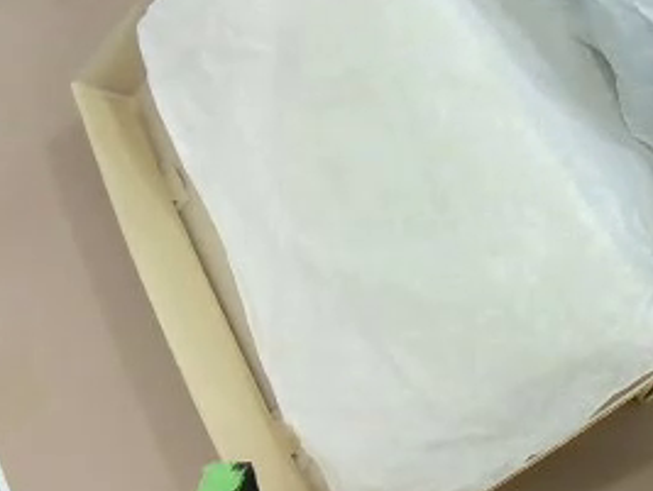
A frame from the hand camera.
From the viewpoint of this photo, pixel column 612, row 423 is 43.8 cm away.
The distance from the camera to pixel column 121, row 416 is 51.7 cm.
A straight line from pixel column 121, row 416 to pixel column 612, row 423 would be 27.9 cm long.
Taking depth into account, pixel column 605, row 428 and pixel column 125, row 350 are 28.0 cm apart.
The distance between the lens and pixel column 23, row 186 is 60.2 cm.
